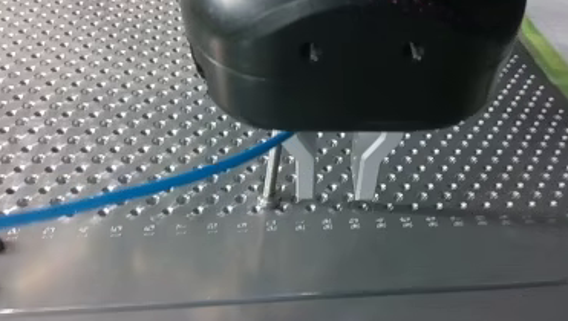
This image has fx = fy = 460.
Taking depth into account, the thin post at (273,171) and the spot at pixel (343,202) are 6.4 cm apart.
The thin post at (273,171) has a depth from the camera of 31.2 cm.
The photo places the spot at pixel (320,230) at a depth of 32.2 cm.
